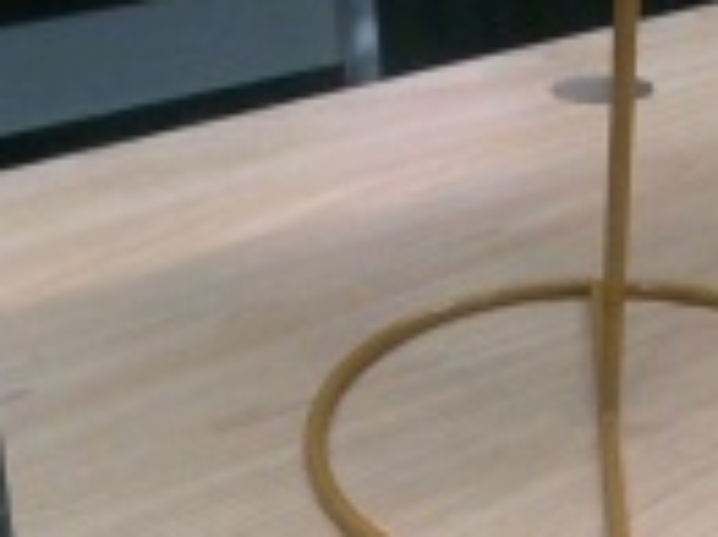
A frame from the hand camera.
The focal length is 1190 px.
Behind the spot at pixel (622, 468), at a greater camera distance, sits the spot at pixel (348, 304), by 10.2 cm.
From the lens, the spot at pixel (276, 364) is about 35.7 cm away.
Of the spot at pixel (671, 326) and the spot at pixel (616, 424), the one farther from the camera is the spot at pixel (671, 326).
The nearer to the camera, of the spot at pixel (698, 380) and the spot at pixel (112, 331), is the spot at pixel (698, 380).
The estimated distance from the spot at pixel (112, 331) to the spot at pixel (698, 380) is 18.4 cm.
